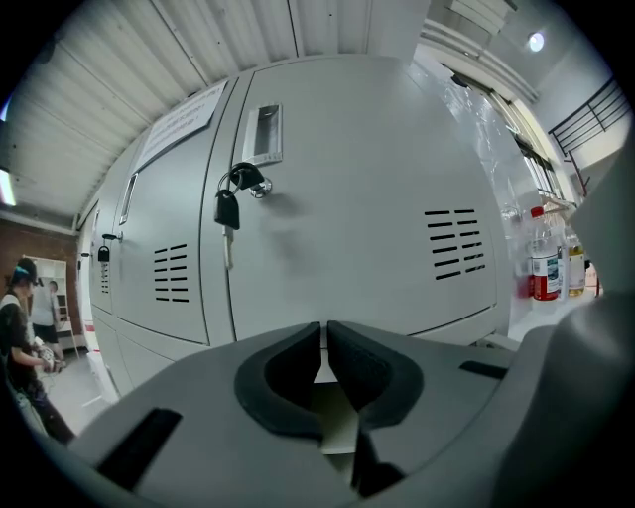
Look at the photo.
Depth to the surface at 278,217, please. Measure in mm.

about 119 millimeters

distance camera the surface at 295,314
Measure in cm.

about 10.9 centimeters

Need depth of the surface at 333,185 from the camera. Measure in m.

about 0.119 meters

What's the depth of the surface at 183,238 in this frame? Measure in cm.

about 12.3 centimeters

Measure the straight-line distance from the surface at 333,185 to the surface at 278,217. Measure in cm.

about 5.4 centimeters

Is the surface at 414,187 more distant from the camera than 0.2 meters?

no

